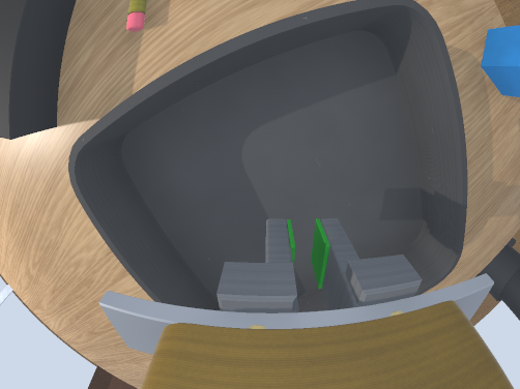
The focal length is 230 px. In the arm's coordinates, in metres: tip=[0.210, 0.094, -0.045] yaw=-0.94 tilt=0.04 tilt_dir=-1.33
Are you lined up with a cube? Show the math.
Cube: at (496, 68)
Going straight down, the gripper lands at: (289, 201)
Offset right in the image: about 0.157 m
Offset up in the image: about 0.107 m
Image right, in the arm's axes = (cos(yaw), sin(yaw)) = (cos(-0.94), sin(-0.94)) = (0.590, -0.808)
Image up, in the arm's axes = (-sin(yaw), cos(yaw)) = (0.808, 0.590)
Move = offset right * image right + offset up * image up = 0.157 * (0.590, -0.808) + 0.107 * (0.808, 0.590) = (0.179, -0.064) m
Target = tip + move = (0.210, 0.094) + (0.179, -0.064) = (0.389, 0.030) m
Length of the move = sqrt(0.179^2 + (-0.064)^2) = 0.190 m
Lined up (within 0.02 m)? 0.190 >= 0.02, so no
